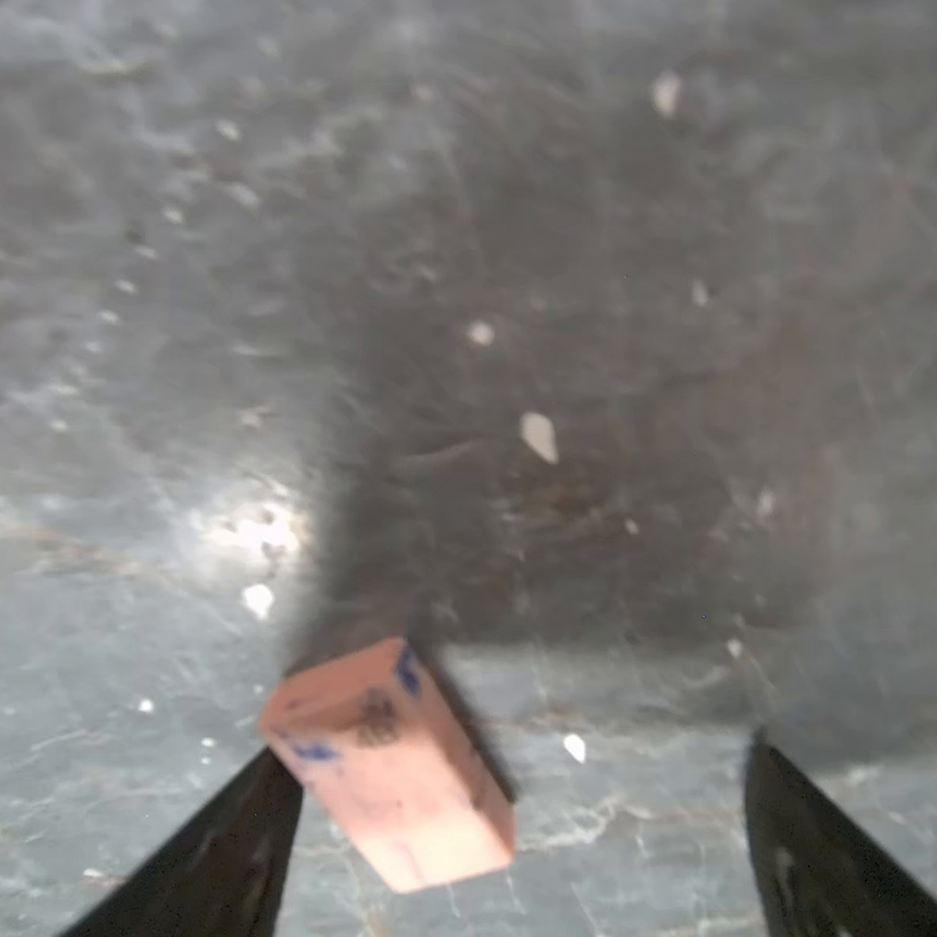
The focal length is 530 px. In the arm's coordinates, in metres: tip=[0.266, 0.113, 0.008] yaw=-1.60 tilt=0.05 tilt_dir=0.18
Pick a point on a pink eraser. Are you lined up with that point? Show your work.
Pink eraser: at (390, 780)
Where the gripper would land: (534, 753)
Offset right in the picture ≈ -0.024 m
Offset up in the picture ≈ 0.005 m (measured in the arm's xy plane; from this camera angle, the point appears below the landing spot)
Picture right, in the arm's axes = (cos(yaw), sin(yaw)) = (cos(-1.60), sin(-1.60)) = (-0.029, -1.000)
Picture up, in the arm's axes = (-sin(yaw), cos(yaw)) = (1.000, -0.029)
Move = offset right × picture right + offset up × picture up = -0.024 × (-0.029, -1.000) + 0.005 × (1.000, -0.029) = (0.006, 0.024) m
Target = tip + move = (0.266, 0.113) + (0.006, 0.024) = (0.272, 0.137) m
Length of the move = √(0.006² + 0.024²) = 0.025 m
Lined up (within 0.02 m)? 0.025 ≥ 0.02, so no
